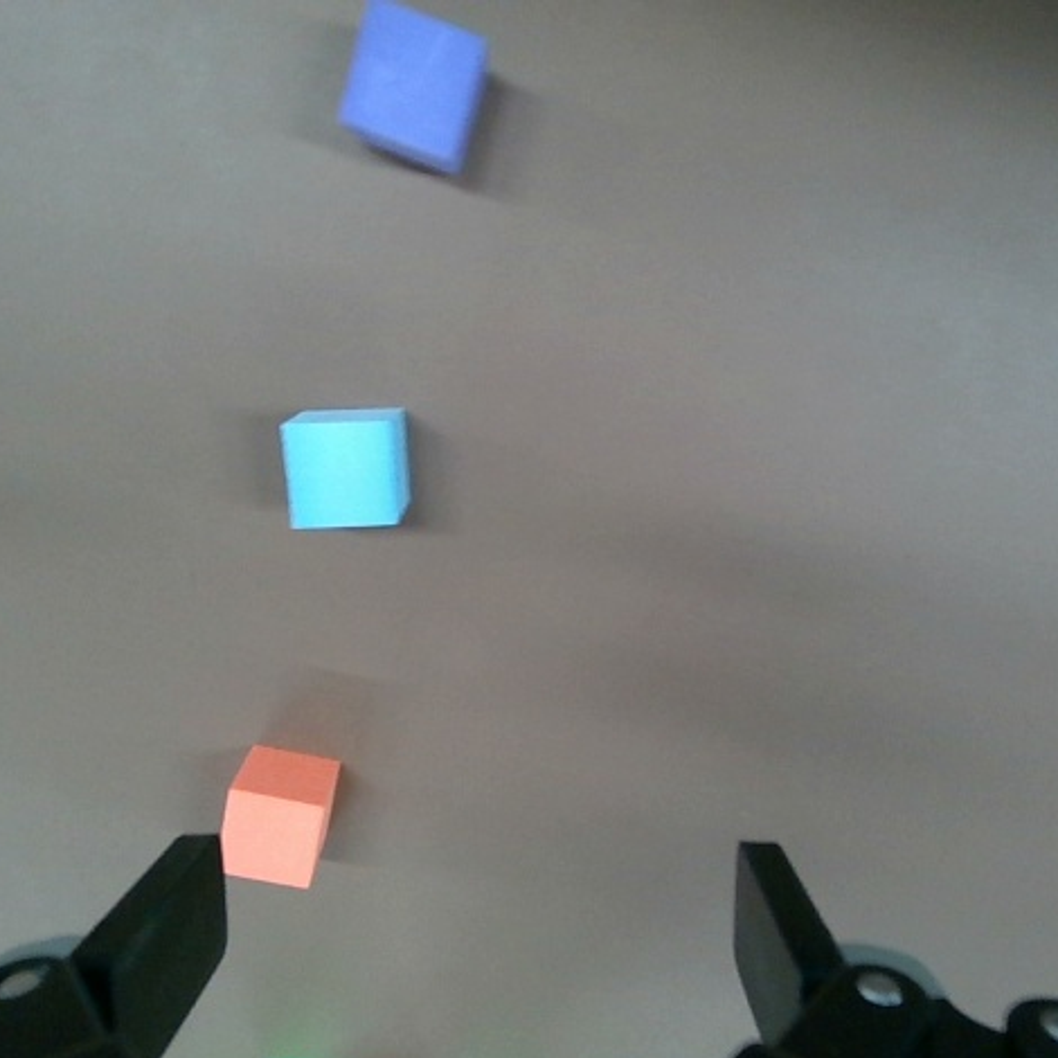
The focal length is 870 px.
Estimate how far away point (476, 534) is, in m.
0.565
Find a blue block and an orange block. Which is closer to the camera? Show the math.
Blue block: pixel (347, 469), depth ≈ 48.9 cm
Orange block: pixel (282, 813), depth ≈ 55.2 cm
Compare the depths: 48.9 < 55.2
Closer: blue block
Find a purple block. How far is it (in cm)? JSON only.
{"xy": [415, 84], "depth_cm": 43.8}
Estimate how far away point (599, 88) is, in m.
0.494
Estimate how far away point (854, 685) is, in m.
0.610
